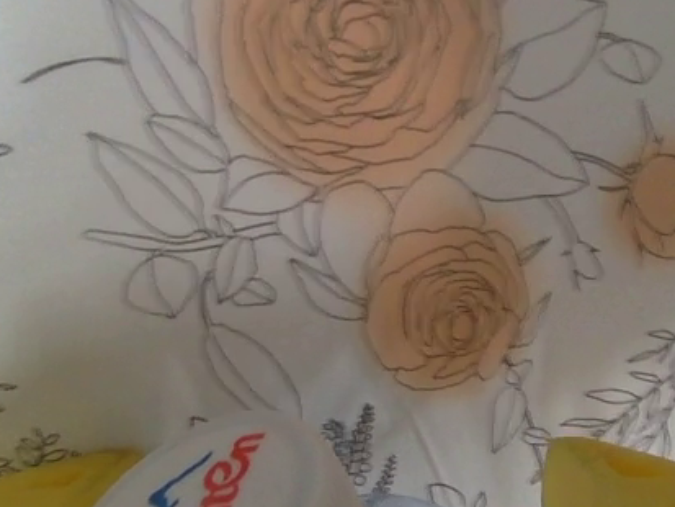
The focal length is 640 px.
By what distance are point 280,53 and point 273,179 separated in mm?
16

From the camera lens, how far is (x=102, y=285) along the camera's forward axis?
0.084m

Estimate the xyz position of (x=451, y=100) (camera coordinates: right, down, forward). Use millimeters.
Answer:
(16, -21, 87)

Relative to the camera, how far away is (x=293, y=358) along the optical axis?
3.67 inches

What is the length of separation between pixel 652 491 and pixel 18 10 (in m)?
0.092

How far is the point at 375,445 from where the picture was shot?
101 millimetres

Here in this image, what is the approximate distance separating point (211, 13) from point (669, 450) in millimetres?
106

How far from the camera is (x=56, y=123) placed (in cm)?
7.7

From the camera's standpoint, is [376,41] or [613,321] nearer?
[376,41]

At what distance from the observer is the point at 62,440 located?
0.089 metres

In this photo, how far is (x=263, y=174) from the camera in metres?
0.084

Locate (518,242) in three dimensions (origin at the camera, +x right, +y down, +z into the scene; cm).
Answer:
(2.7, -0.2, 9.6)

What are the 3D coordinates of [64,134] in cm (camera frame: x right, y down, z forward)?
(-3.4, -1.5, 7.8)

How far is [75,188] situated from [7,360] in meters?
0.025

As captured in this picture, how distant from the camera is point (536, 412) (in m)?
0.106

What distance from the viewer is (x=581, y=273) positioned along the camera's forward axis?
0.100m

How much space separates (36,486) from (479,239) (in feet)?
0.219

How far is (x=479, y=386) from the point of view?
0.102m

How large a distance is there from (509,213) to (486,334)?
0.019 metres

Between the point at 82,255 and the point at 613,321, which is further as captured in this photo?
the point at 613,321
